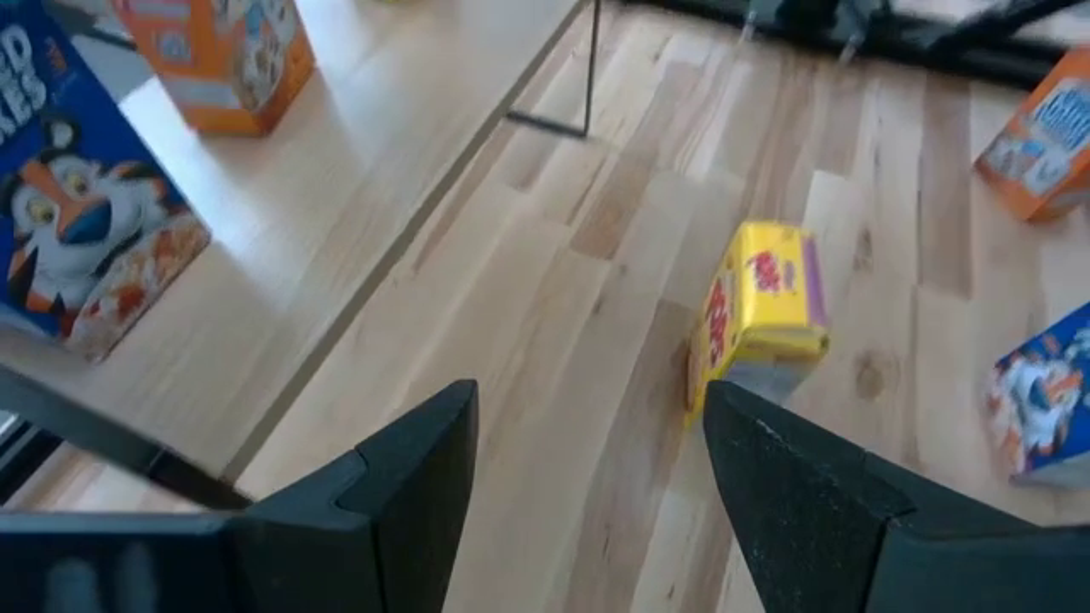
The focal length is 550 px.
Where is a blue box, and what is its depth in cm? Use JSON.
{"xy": [1039, 401], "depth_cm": 32.3}
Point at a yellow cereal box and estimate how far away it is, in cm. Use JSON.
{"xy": [758, 348], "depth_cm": 26.2}
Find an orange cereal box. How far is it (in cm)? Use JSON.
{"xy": [1034, 160], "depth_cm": 44.4}
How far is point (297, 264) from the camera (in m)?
0.244
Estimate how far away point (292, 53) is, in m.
0.301
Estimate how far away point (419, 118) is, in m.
0.300
